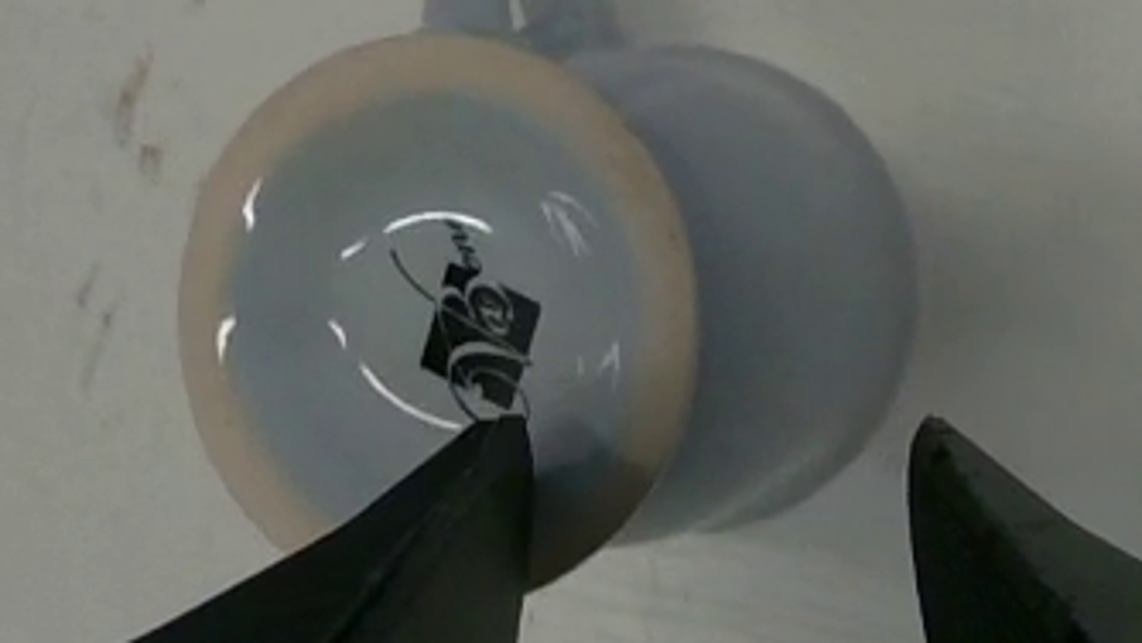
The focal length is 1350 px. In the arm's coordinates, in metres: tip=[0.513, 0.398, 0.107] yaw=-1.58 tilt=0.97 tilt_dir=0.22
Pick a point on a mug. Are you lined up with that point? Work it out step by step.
Mug: at (545, 299)
Spot straight below the gripper: (712, 429)
Offset right in the image ≈ -0.017 m
Offset up in the image ≈ 0.014 m
Image right, in the arm's axes = (cos(yaw), sin(yaw)) = (cos(-1.58), sin(-1.58)) = (-0.009, -1.000)
Image up, in the arm's axes = (-sin(yaw), cos(yaw)) = (1.000, -0.009)
Move = offset right × image right + offset up × image up = -0.017 × (-0.009, -1.000) + 0.014 × (1.000, -0.009) = (0.014, 0.017) m
Goal = tip + move = (0.513, 0.398) + (0.014, 0.017) = (0.527, 0.415) m
Length of the move = √(0.014² + 0.017²) = 0.022 m
Lined up (within 0.02 m)? 0.022 ≥ 0.02, so no
